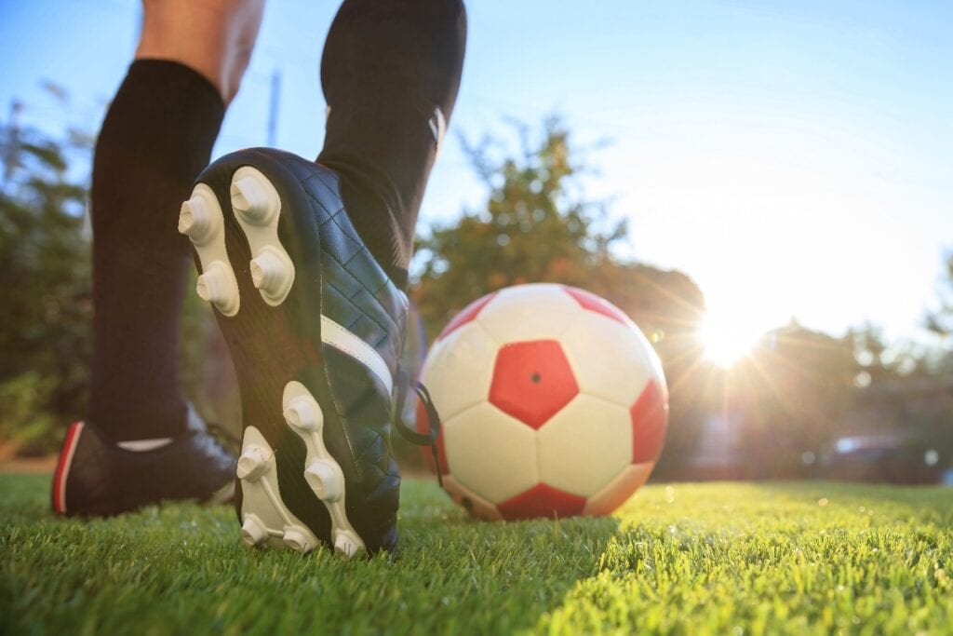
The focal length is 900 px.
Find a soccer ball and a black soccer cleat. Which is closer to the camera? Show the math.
Soccer ball: at (544, 404), depth ≈ 84.0 cm
Black soccer cleat: at (302, 349), depth ≈ 52.1 cm
Compare the depths: 52.1 < 84.0
Closer to the camera: black soccer cleat
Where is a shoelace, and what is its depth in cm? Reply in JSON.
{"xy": [430, 423], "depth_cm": 59.3}
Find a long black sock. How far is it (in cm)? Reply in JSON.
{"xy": [144, 243], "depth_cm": 70.8}
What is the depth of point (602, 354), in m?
0.87
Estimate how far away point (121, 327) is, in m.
0.71
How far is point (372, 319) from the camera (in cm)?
56.4
